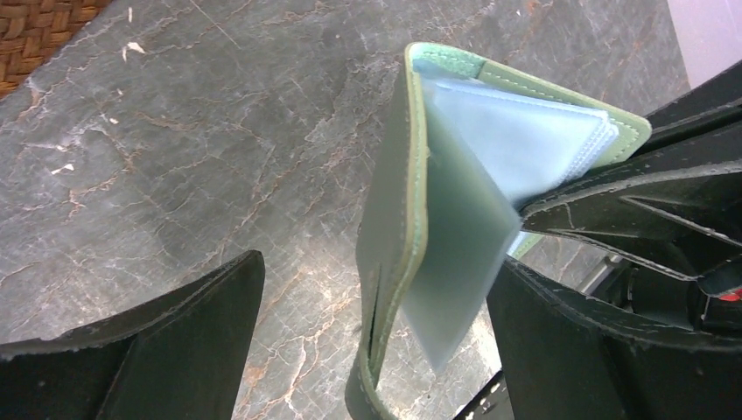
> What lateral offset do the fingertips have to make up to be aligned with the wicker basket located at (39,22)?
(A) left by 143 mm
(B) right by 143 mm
(A) left by 143 mm
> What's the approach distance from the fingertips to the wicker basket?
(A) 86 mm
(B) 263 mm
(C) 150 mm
(A) 86 mm
